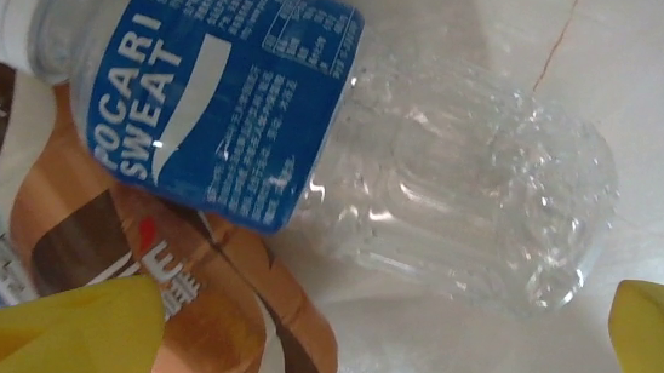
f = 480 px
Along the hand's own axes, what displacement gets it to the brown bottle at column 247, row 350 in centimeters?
left: 3.9 cm, down: 4.1 cm, forward: 2.1 cm
